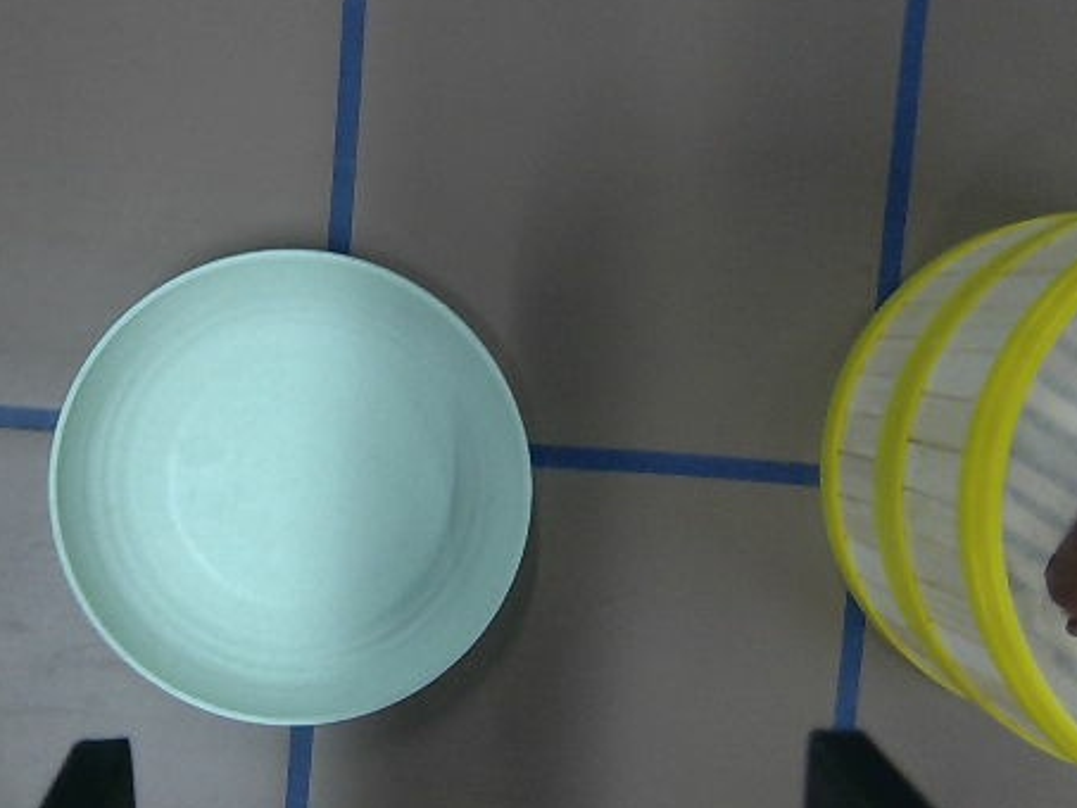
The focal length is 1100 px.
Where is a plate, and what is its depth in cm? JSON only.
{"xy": [288, 469], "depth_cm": 48.2}
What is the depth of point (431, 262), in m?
0.481
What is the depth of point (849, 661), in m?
0.492
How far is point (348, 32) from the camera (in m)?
0.477
